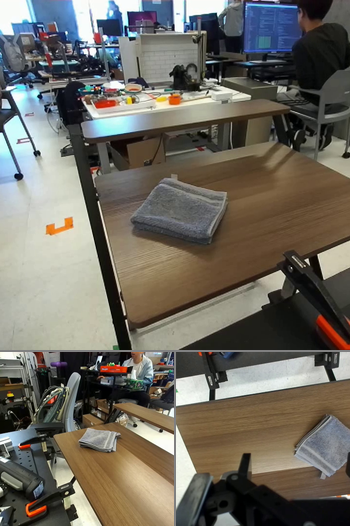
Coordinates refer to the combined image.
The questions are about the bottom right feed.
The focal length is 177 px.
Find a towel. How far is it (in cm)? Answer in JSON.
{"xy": [330, 444], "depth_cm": 59.5}
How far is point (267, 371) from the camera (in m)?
1.224
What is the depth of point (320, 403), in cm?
54.7
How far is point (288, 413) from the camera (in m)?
0.555
